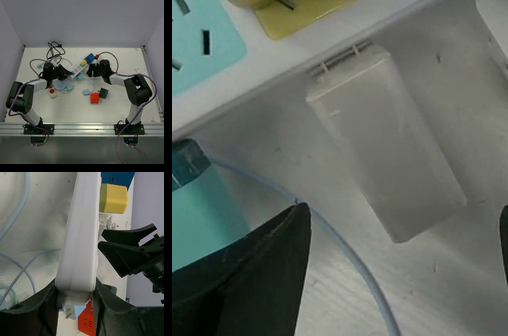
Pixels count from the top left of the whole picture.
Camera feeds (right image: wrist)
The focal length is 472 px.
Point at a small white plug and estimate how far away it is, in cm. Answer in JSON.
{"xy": [387, 147], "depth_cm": 14.8}
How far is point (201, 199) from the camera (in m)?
0.16
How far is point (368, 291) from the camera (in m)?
0.20
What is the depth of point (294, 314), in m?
0.13
